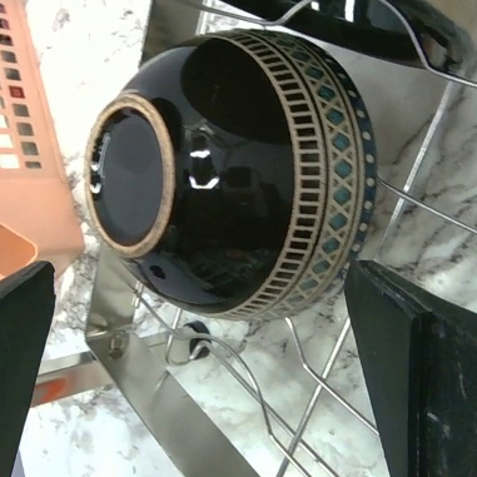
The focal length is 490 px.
Q: gripper to the rack @ column 140, row 364: go left or go right?
A: Left
Q: How much approach distance remains between the fingertips and the rack @ column 140, row 364 (cm)?
A: Approximately 2.2 cm
